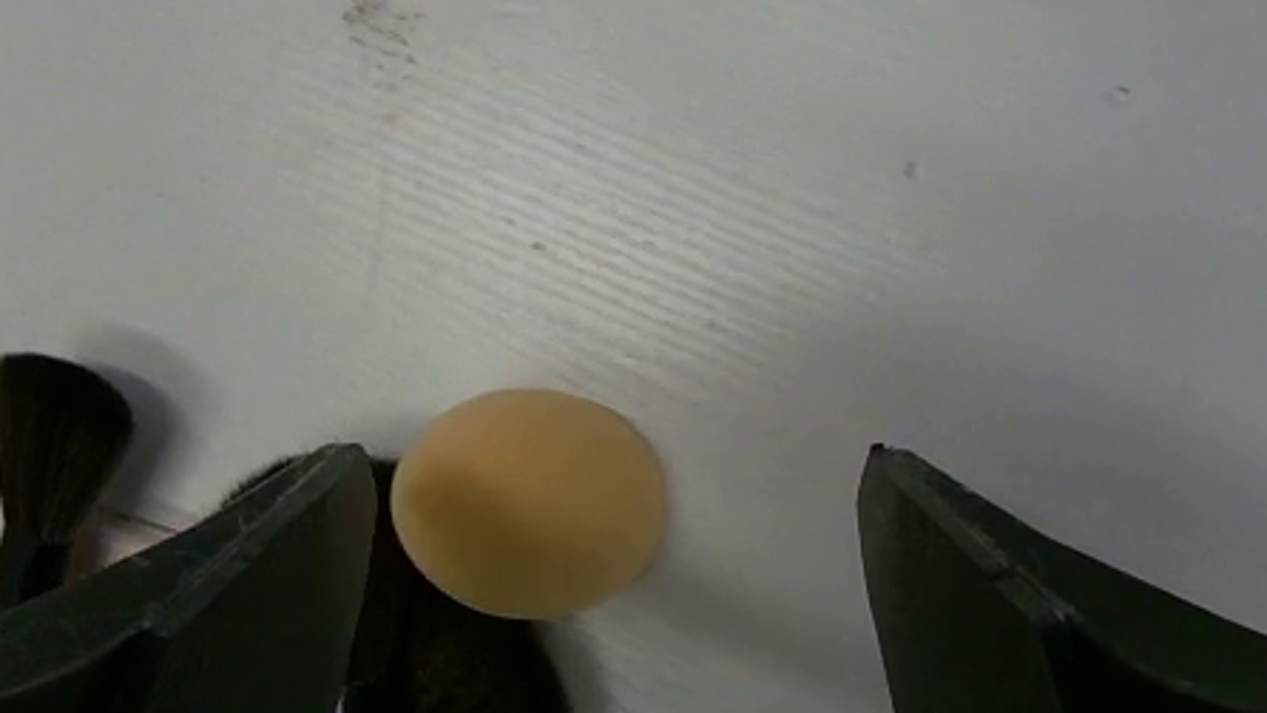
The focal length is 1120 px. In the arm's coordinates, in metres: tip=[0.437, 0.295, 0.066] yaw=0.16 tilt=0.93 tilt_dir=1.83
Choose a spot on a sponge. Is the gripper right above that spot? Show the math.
Sponge: pixel (529, 504)
Where the gripper would land: (652, 450)
Offset right in the image ~ -0.019 m
Offset up in the image ~ -0.008 m
Image right, in the arm's axes = (cos(yaw), sin(yaw)) = (cos(0.16), sin(0.16)) = (0.987, 0.159)
Image up, in the arm's axes = (-sin(yaw), cos(yaw)) = (-0.159, 0.987)
Move = offset right * image right + offset up * image up = -0.019 * (0.987, 0.159) + (-0.008) * (-0.159, 0.987) = (-0.017, -0.011) m
New position = tip + move = (0.437, 0.295) + (-0.017, -0.011) = (0.420, 0.284) m
Distance to move = sqrt((-0.017)**2 + (-0.011)**2) = 0.02025 m
Lined up (within 0.02 m)? 0.02025 >= 0.02, so no
